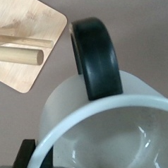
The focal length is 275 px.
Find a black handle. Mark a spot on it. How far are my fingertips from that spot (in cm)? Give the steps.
Where the fingertips would meet: pixel (35, 164), depth ≈ 16.4 cm
Black handle: pixel (96, 58), depth ≈ 11.8 cm
Forward = object depth − fingertip depth = 11.8 − 16.4 = -4.6 cm
Right of the fingertips ≈ 2.9 cm
Down from the fingertips ≈ -6.3 cm
Straight-line distance = √(forward² + right² + down²) = √((-4.6)² + 2.9² + (-6.3)²) = 8.3 cm
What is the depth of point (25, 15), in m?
0.49
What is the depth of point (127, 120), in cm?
18.3
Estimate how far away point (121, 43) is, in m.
0.49
